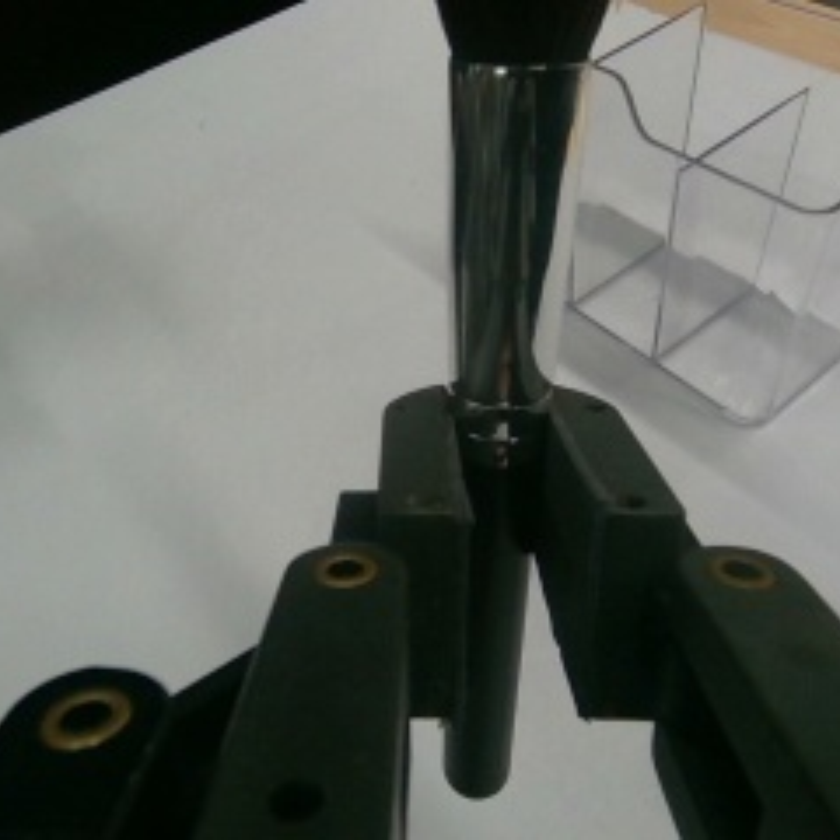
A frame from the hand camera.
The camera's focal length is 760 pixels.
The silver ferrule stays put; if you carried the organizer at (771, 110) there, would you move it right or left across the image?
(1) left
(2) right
1

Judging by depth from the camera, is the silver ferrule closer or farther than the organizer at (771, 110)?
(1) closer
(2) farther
1

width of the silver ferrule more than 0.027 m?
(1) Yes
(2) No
2

